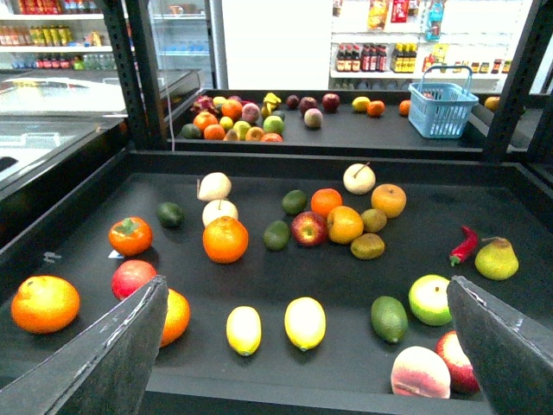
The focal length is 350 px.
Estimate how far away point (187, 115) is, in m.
1.595
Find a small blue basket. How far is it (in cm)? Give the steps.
Position in the image: (441, 105)
Edges: (411, 102), (478, 102)
Size in the image = 478 − 411 = 67 px
Real size ≈ 28.3 cm
Depth = focal length × real size / size in the image = 350 × 28.3 / 67 = 147.8 cm
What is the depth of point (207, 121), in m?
1.434
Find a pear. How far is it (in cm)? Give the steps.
Position in the image: (498, 258)
Edges: (483, 276), (511, 247)
Size in the image = √((511 − 483)² + (276 − 247)²) = 40 px
Real size ≈ 8.0 cm
Depth = focal length × real size / size in the image = 350 × 8.0 / 40 = 70.0 cm
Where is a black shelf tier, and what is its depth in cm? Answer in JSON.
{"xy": [259, 402], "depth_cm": 43.5}
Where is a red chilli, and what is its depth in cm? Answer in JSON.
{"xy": [463, 244], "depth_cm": 76.4}
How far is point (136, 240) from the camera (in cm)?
73.9
